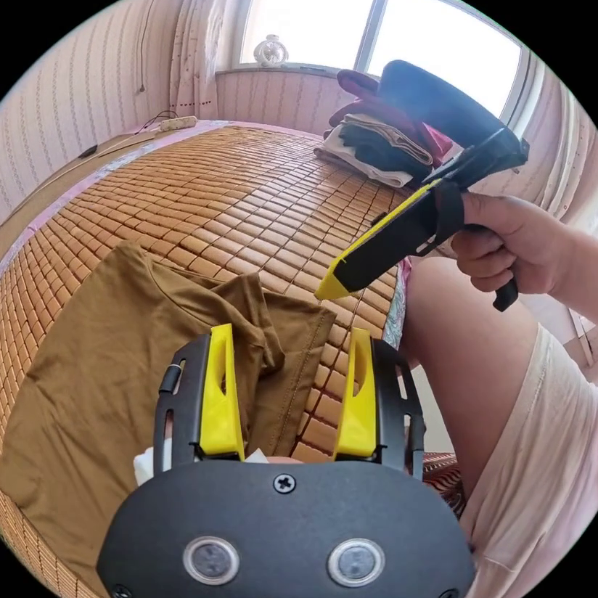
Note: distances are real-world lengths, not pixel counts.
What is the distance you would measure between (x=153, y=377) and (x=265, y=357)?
0.357 feet

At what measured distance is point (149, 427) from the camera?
12.3cm

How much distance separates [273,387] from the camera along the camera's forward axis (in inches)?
6.54

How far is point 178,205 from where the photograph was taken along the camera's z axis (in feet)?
1.019

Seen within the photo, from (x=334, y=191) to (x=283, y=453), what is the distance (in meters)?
0.465

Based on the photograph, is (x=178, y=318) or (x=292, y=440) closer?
(x=292, y=440)

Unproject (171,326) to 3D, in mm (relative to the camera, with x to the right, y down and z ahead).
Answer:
(-128, 24, 180)

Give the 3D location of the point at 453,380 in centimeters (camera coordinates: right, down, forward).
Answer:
(19.8, 9.7, 20.2)

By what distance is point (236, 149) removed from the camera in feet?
1.706

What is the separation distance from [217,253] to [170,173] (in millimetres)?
368

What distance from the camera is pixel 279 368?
176 millimetres

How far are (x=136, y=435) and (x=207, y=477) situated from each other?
0.154 meters

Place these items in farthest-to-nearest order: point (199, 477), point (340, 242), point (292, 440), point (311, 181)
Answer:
point (311, 181) → point (340, 242) → point (292, 440) → point (199, 477)

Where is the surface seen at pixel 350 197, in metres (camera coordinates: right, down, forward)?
(0.112, -0.223, 0.411)

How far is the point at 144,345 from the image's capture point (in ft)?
0.539

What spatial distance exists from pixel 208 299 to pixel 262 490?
0.175m

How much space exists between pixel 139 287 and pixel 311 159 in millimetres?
574

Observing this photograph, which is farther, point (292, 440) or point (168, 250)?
point (168, 250)

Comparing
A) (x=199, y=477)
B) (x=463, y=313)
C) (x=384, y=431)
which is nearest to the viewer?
(x=199, y=477)

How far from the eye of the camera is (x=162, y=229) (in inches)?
10.46

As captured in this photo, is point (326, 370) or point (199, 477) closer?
point (199, 477)

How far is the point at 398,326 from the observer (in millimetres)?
272

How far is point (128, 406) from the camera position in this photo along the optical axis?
127 millimetres
